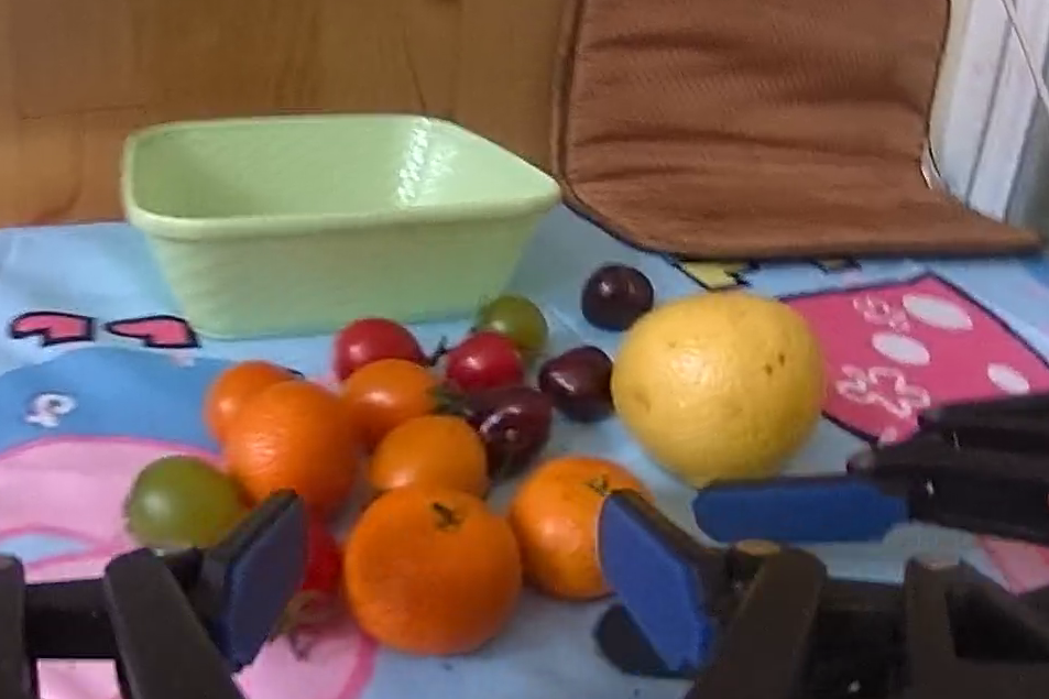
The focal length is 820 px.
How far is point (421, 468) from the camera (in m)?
0.213
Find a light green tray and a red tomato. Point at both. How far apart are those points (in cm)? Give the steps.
Light green tray: pixel (277, 224), depth ≈ 27.3 cm
Red tomato: pixel (369, 338), depth ≈ 26.6 cm
Gap across the image ≈ 5.0 cm
Depth gap = 27.3 - 26.6 = 0.7 cm
Distance = sqrt(gap across the image^2 + depth gap^2) = sqrt(5.0^2 + 0.7^2) = 5.0 cm
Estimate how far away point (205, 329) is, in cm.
30.6
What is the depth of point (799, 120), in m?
0.575
